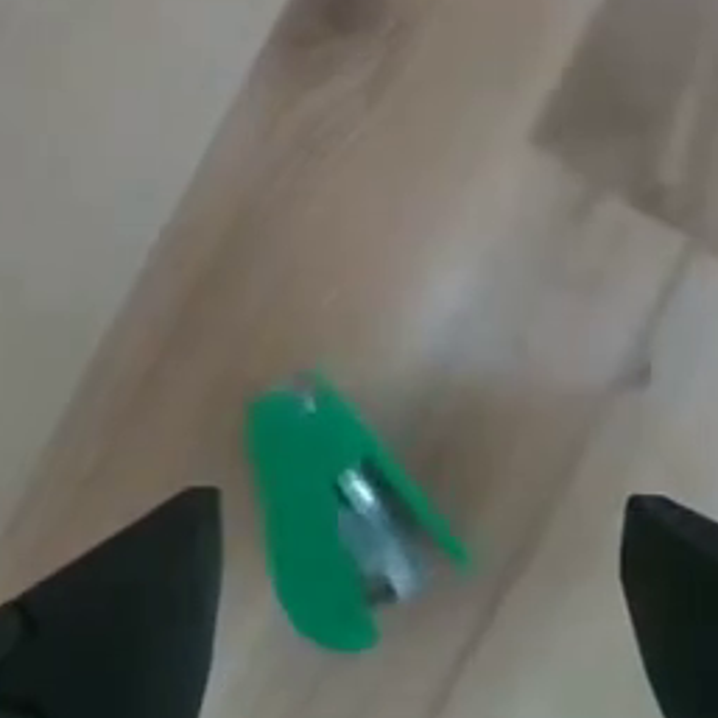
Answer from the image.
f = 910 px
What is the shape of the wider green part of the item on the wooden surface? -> It is a long shape with rounded ends.
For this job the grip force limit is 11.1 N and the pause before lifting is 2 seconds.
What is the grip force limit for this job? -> 11.1 N
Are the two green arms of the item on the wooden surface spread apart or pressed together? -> Spread apart
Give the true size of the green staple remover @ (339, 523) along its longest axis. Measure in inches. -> 1.4
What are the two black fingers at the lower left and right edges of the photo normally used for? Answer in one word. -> Gripping
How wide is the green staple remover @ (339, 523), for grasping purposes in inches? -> 1.0
